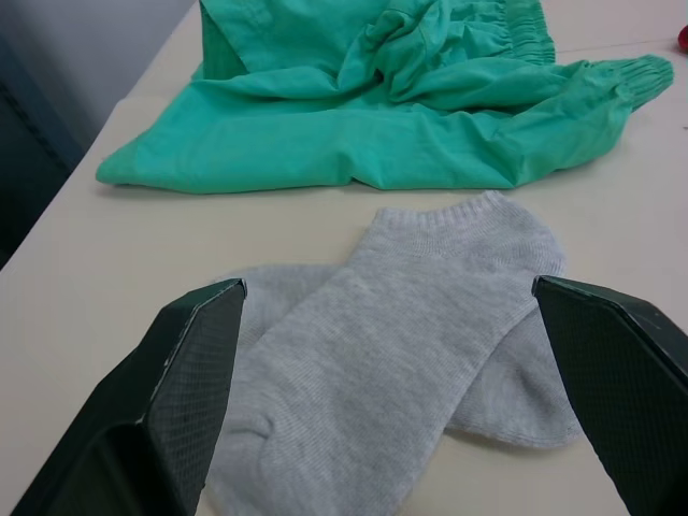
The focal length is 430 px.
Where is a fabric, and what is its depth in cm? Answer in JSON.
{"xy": [514, 403], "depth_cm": 15.2}
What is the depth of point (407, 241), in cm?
22.0
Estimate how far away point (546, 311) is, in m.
0.096
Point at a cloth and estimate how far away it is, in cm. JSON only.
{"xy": [345, 397], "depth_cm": 15.4}
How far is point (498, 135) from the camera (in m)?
0.261
